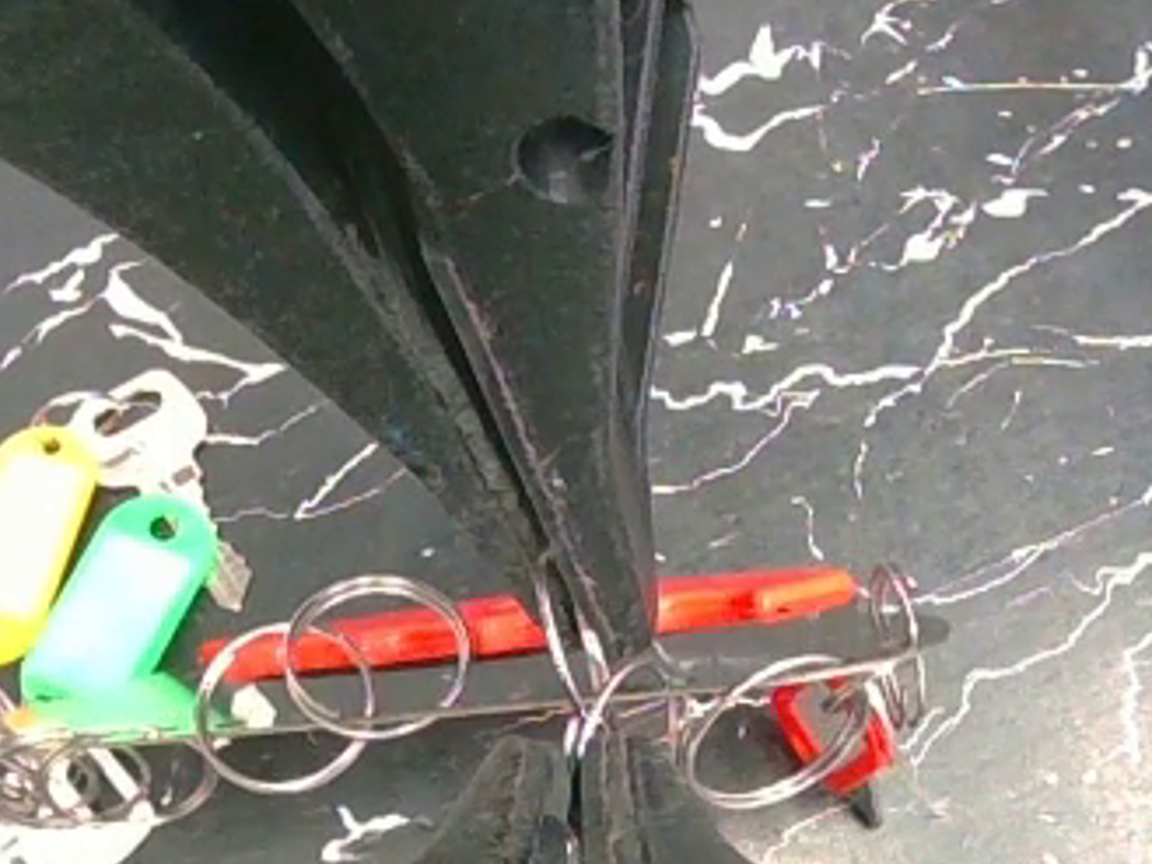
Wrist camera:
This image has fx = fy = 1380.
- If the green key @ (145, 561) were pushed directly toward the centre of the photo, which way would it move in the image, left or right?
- Right
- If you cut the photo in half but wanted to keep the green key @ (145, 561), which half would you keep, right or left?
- Left
